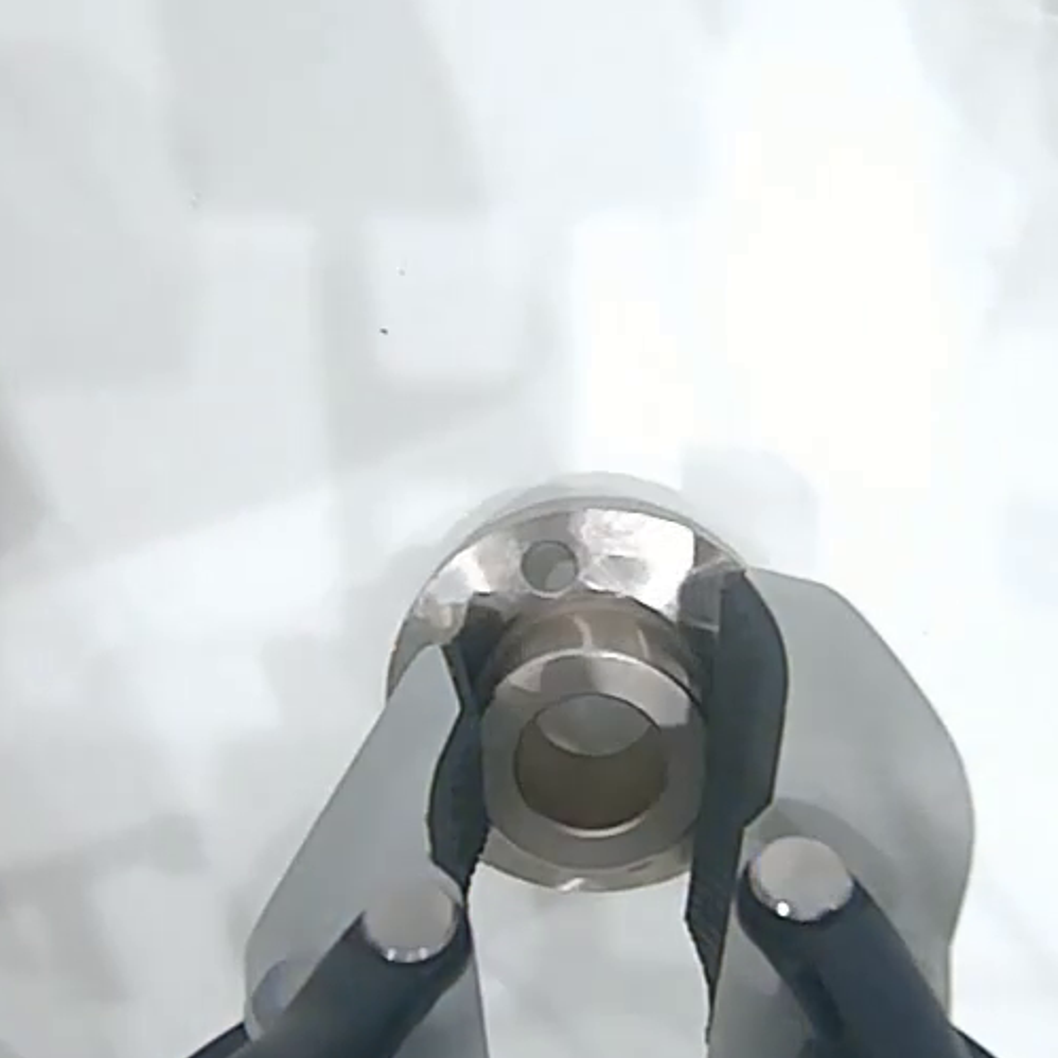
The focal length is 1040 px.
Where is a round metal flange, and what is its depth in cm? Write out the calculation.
Position in the image: (579, 603)
Endpoints: (521, 876), (585, 493)
Span in pixels = sqrt((585 - 521)^2 + (876 - 493)^2) = 388 px
Physical span: about 5.0 cm
Distance = focal length * physical span / span in pixels = 1040 * 5.0 / 388 = 13.4 cm
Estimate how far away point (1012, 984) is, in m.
0.176
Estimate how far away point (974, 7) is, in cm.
12.3
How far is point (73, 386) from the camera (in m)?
0.143
